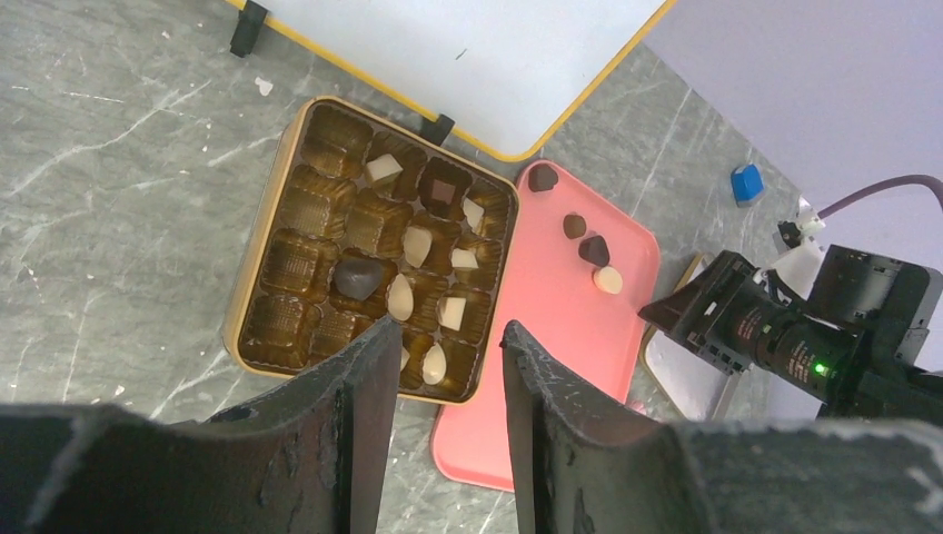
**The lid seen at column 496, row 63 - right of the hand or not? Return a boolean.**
true

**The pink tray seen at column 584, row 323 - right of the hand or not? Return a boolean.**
true

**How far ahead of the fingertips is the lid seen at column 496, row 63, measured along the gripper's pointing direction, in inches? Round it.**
10in.

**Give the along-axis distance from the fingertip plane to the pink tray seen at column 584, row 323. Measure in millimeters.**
Roughly 197mm ahead of the tips.

